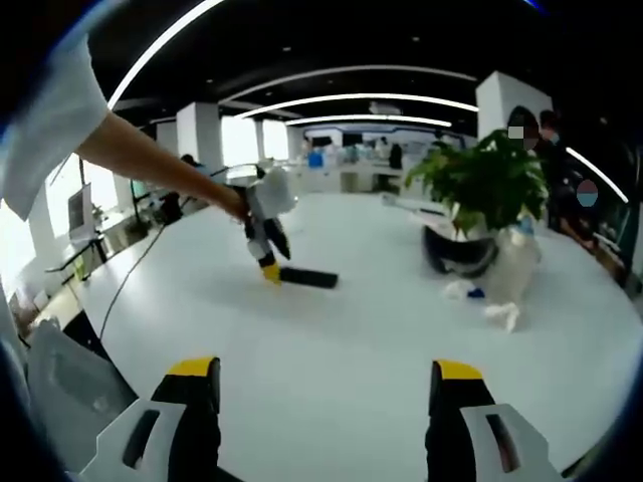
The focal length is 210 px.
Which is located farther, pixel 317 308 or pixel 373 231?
pixel 373 231

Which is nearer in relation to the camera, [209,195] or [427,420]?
[427,420]

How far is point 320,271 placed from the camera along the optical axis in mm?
413

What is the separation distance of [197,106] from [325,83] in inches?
95.19

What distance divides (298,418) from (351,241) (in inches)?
17.70

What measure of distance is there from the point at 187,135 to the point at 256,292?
427.4cm

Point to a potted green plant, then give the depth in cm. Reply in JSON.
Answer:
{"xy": [482, 186], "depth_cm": 32.0}

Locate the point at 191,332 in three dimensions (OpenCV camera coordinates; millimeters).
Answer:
(-214, 119, 281)

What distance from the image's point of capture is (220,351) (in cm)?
25.4

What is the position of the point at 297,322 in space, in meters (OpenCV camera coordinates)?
(-0.039, 0.096, 0.309)

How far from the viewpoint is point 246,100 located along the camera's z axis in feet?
11.070

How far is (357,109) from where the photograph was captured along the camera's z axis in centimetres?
386.5

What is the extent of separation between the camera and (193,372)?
7.6cm

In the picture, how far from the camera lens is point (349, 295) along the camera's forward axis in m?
0.362

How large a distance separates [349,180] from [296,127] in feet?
8.764

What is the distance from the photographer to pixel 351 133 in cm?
401.7

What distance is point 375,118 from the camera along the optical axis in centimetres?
383.6

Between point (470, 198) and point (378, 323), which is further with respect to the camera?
point (470, 198)
